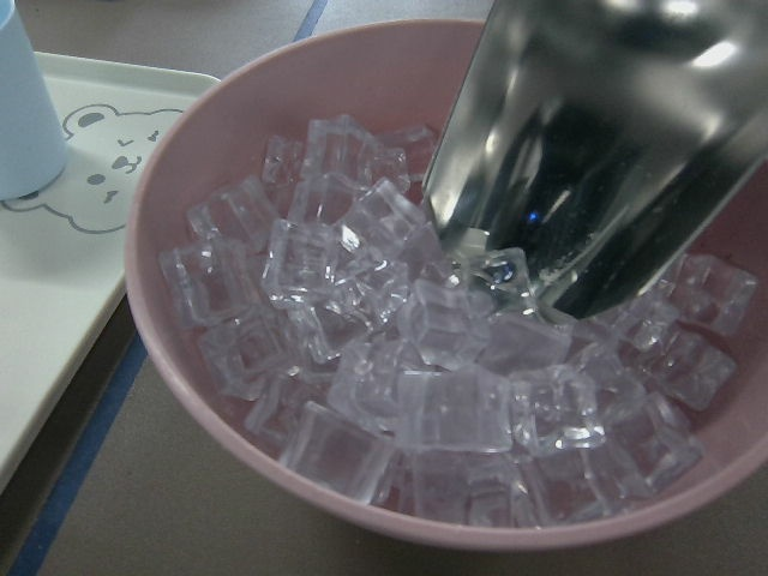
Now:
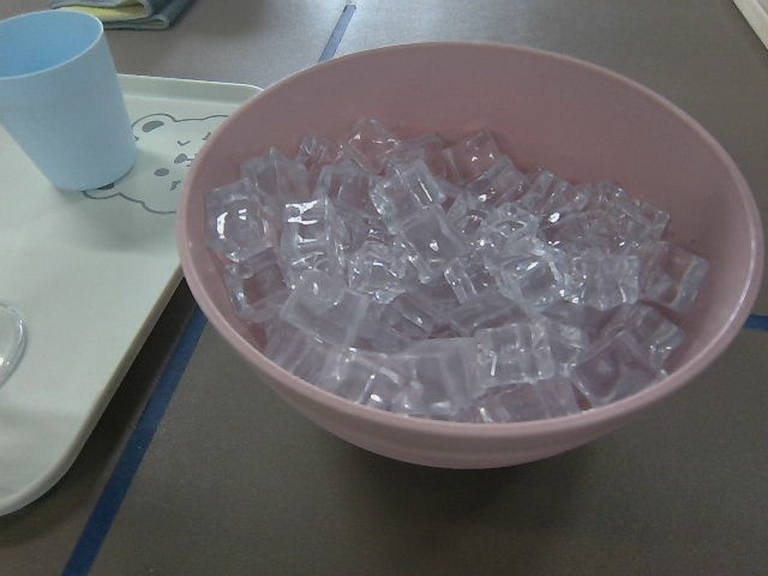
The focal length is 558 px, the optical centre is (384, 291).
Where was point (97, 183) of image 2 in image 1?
[18, 191]
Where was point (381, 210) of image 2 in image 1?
moved
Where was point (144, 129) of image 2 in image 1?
[81, 122]
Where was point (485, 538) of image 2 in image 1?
out of view
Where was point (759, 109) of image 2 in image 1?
out of view
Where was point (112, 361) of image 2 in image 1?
[16, 429]
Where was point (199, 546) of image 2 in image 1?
out of view
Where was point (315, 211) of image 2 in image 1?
moved
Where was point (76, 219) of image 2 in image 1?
out of view
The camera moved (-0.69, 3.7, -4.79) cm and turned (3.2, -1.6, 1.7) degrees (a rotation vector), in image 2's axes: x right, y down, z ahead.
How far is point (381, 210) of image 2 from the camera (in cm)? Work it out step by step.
Same point in image 1: it moved, so can't triangulate
Estimated depth ≈ 24.0 cm
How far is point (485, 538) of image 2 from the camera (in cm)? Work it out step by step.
Same point in image 1: out of view, so can't triangulate
Estimated depth ≈ 21.4 cm
